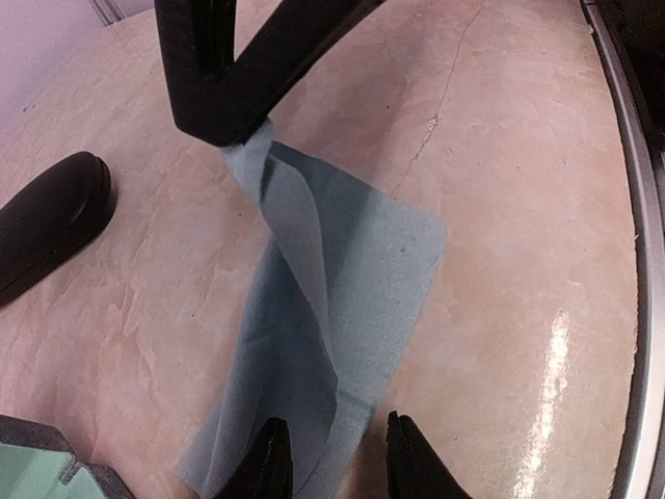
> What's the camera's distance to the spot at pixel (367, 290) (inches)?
The camera is separated from the spot at pixel (367, 290) by 5.3 inches.
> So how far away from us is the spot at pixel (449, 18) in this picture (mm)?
The z-distance from the camera to the spot at pixel (449, 18) is 212 millimeters.
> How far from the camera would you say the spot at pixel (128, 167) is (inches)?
The depth of the spot at pixel (128, 167) is 8.4 inches.
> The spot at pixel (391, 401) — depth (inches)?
The spot at pixel (391, 401) has a depth from the camera of 4.5 inches.
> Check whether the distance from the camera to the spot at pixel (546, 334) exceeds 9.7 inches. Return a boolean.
False
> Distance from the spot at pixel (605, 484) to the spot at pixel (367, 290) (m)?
A string stretched from the spot at pixel (367, 290) to the spot at pixel (605, 484) would measure 0.114 meters.
